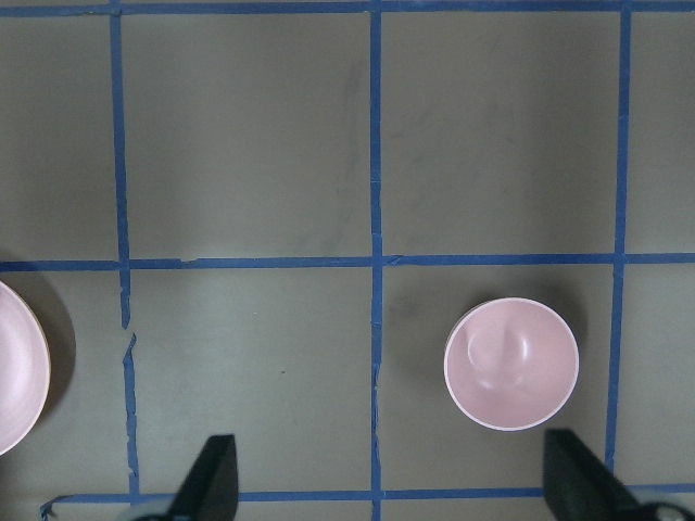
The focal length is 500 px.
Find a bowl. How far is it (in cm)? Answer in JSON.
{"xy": [513, 355], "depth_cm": 49.2}
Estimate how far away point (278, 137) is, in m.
0.47
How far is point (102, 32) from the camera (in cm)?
46.1
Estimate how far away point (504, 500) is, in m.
0.51
